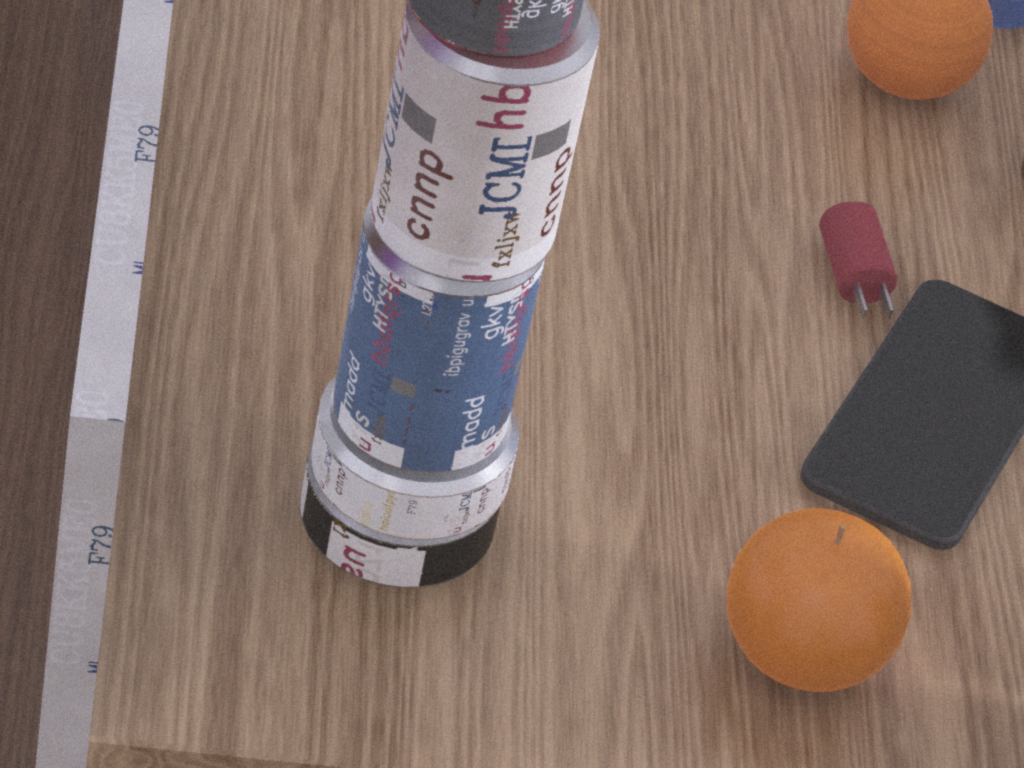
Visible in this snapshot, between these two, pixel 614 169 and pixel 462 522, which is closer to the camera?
pixel 462 522

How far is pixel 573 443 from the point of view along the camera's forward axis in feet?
5.25

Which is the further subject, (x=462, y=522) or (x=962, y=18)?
(x=962, y=18)

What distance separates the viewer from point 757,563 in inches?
58.47

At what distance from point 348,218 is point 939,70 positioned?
0.31 meters

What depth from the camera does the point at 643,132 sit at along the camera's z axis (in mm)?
1758

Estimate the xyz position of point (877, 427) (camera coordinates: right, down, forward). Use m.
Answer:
(0.166, 0.020, 1.626)

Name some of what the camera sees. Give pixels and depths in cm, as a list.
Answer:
- can [429,360]: 142.4 cm

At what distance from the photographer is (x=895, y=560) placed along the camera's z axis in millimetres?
1492

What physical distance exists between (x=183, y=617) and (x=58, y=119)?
1387mm

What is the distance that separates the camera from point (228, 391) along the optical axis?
1590 millimetres

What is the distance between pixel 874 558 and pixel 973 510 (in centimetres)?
13.0

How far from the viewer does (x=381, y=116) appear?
1.74m

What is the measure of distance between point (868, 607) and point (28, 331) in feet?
4.25

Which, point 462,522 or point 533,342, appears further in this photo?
point 533,342

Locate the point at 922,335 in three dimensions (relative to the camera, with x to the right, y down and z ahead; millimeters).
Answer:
(192, -23, 1674)

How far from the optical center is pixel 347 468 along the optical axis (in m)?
1.48

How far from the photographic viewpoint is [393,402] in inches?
56.91
